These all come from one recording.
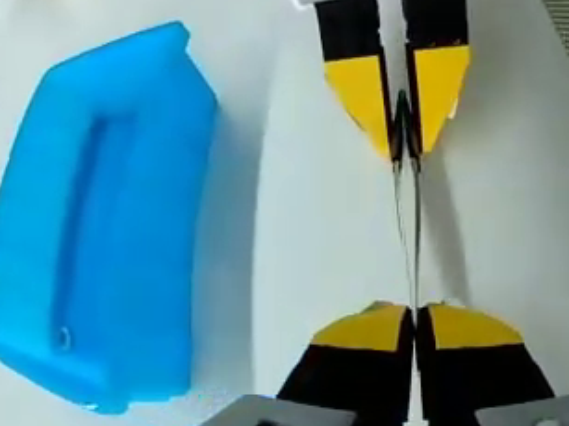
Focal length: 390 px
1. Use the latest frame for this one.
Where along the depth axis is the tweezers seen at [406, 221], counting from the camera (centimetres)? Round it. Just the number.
15
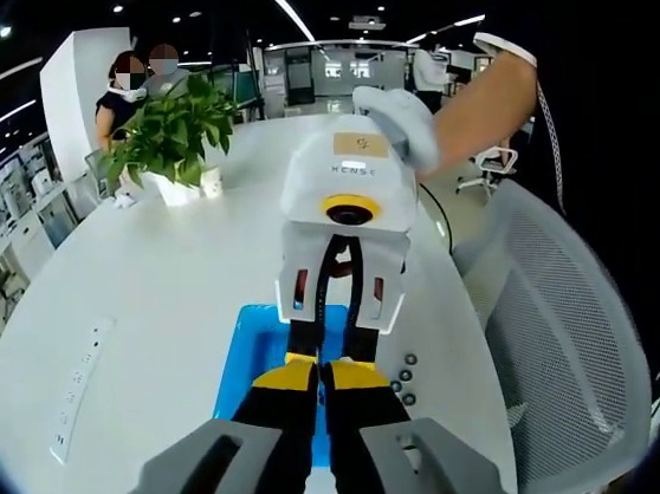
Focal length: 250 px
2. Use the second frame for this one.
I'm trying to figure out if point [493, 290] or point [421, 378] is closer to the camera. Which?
point [421, 378]
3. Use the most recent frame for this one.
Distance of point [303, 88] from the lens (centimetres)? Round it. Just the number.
450
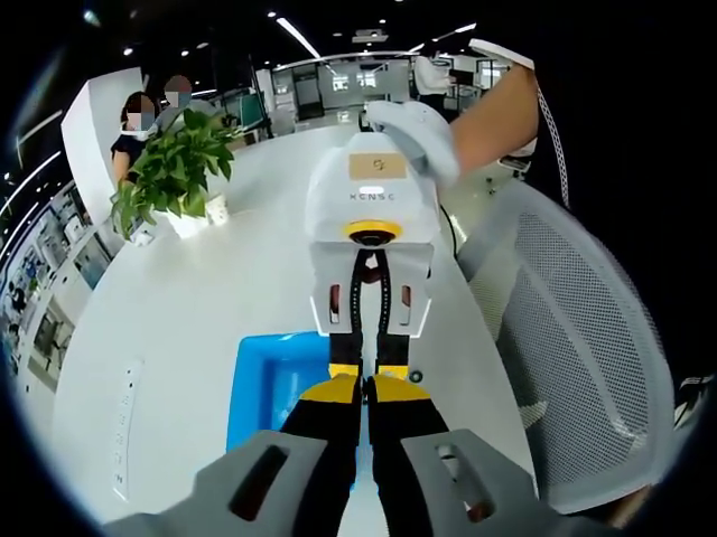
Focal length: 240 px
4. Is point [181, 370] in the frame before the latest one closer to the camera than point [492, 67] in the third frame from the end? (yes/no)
No
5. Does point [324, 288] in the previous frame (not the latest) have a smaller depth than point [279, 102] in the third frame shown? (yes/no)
Yes
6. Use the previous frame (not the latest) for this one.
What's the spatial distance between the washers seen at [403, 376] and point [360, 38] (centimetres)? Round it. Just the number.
578
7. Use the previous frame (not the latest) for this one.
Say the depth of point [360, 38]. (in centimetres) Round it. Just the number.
382
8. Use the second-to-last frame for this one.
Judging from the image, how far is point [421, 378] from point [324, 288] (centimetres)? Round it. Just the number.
18
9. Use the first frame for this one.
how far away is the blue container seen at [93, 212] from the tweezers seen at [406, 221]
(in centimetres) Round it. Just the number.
17
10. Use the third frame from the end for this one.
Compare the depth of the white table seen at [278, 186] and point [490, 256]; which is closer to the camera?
point [490, 256]
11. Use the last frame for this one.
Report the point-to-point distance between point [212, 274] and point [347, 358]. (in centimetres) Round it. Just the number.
39
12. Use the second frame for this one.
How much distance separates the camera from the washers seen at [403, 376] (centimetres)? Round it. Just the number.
24
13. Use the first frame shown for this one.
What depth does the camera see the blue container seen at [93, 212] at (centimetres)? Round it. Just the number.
21
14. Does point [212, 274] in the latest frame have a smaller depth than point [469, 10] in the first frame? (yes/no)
No
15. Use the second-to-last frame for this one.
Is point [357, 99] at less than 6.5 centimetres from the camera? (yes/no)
No
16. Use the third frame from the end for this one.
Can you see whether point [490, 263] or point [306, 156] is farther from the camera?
point [306, 156]
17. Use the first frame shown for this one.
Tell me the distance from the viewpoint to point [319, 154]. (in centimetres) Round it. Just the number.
17
